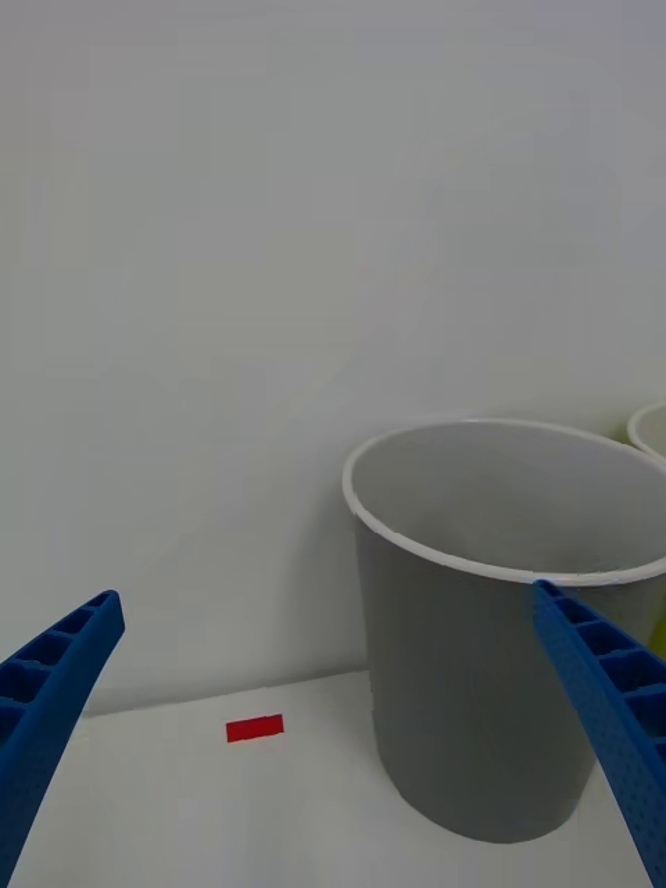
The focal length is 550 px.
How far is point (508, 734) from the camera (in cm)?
30.6
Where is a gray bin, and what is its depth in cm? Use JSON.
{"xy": [486, 681], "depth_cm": 28.9}
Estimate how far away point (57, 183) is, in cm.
32.3
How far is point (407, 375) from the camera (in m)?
0.41
